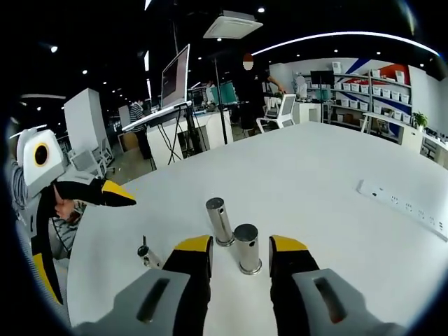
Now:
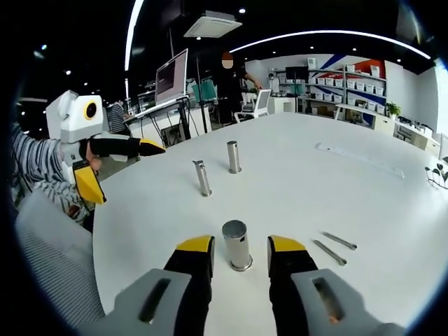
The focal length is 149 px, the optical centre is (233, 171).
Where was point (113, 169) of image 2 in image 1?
[130, 168]
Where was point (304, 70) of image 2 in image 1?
[329, 74]
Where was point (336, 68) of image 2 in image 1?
[361, 73]
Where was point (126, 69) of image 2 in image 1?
[146, 69]
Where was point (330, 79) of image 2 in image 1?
[355, 85]
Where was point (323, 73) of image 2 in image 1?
[348, 78]
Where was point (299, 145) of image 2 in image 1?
[334, 184]
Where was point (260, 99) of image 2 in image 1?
[284, 105]
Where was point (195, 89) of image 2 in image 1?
[214, 91]
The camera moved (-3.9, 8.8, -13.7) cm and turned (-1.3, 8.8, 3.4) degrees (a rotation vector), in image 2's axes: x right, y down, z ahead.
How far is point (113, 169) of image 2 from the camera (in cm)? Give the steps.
In image 1: (130, 168)
Lens distortion: too large to triangulate
Depth: about 255.3 cm
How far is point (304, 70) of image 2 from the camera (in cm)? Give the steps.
In image 1: (329, 74)
Lens distortion: too large to triangulate
Depth: about 284.5 cm
